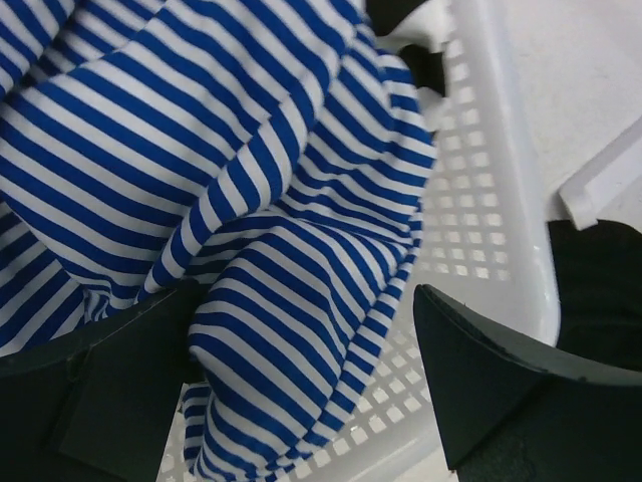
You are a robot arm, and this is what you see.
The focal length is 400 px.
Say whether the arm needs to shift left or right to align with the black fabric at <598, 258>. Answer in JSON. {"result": "right"}
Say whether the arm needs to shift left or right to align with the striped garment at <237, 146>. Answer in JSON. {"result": "left"}
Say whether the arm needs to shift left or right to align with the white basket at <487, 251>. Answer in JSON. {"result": "right"}
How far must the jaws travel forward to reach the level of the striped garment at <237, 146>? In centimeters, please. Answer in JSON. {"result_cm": 2.2}
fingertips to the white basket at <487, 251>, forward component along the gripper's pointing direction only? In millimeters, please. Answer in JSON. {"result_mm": 50}
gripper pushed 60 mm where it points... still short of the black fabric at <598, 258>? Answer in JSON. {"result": true}
